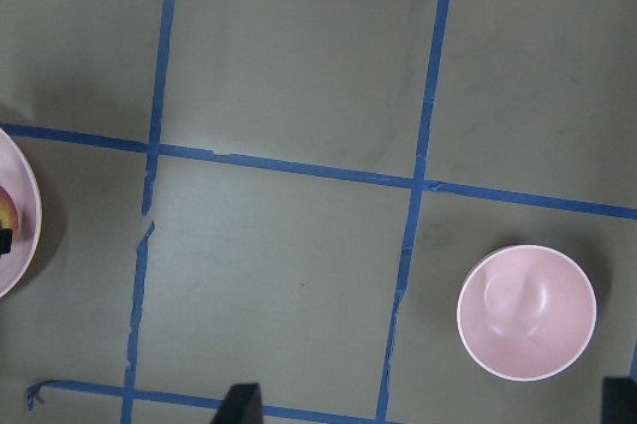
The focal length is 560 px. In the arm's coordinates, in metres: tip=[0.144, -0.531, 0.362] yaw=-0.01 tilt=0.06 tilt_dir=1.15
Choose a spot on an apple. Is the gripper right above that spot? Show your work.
Apple: pixel (9, 215)
Where the gripper would land: (394, 236)
Error right in the image ≈ -0.310 m
Error up in the image ≈ 0.035 m
Image right, in the arm's axes = (cos(yaw), sin(yaw)) = (cos(-0.01), sin(-0.01)) = (1.000, -0.010)
Image up, in the arm's axes = (-sin(yaw), cos(yaw)) = (0.010, 1.000)
Move = error right × image right + error up × image up = -0.310 × (1.000, -0.010) + 0.035 × (0.010, 1.000) = (-0.310, 0.038) m
Target = tip + move = (0.144, -0.531) + (-0.310, 0.038) = (-0.166, -0.493) m
Distance to move = √((-0.310)² + 0.038²) = 0.312 m
Lined up (within 0.02 m)? 0.312 ≥ 0.02, so no
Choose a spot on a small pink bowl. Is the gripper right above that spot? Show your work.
Small pink bowl: pixel (527, 299)
Where the gripper would land: (394, 236)
Error right in the image ≈ 0.125 m
Error up in the image ≈ -0.064 m
Image right, in the arm's axes = (cos(yaw), sin(yaw)) = (cos(-0.01), sin(-0.01)) = (1.000, -0.010)
Image up, in the arm's axes = (-sin(yaw), cos(yaw)) = (0.010, 1.000)
Move = error right × image right + error up × image up = 0.125 × (1.000, -0.010) + (-0.064) × (0.010, 1.000) = (0.124, -0.065) m
Target = tip + move = (0.144, -0.531) + (0.124, -0.065) = (0.268, -0.596) m
Distance to move = √(0.124² + (-0.065)²) = 0.140 m
Lined up (within 0.02 m)? 0.140 ≥ 0.02, so no
